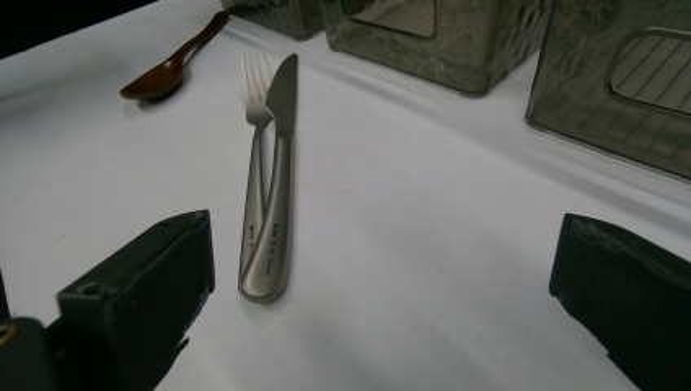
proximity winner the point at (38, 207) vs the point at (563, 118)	the point at (563, 118)
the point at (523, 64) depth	23.9 centimetres
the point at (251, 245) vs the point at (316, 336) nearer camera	the point at (316, 336)
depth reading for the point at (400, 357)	13.0 centimetres
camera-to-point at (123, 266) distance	6.1 centimetres
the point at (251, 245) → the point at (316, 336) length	5.6 centimetres
